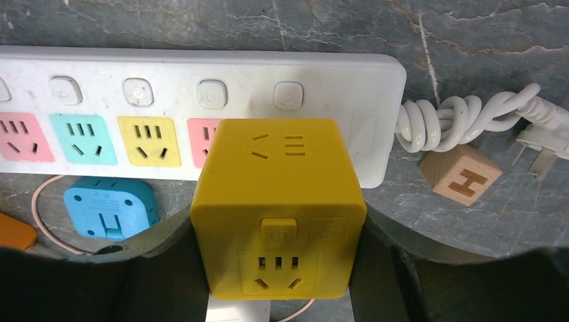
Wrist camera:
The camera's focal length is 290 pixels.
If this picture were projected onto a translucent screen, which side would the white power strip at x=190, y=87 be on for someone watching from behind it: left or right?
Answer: right
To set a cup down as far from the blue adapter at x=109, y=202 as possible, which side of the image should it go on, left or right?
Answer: right
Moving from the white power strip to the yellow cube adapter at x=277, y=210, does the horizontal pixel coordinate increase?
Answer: yes
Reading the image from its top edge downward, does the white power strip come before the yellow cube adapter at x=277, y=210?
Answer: yes
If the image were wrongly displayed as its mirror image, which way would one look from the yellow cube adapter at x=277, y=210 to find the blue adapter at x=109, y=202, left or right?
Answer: right
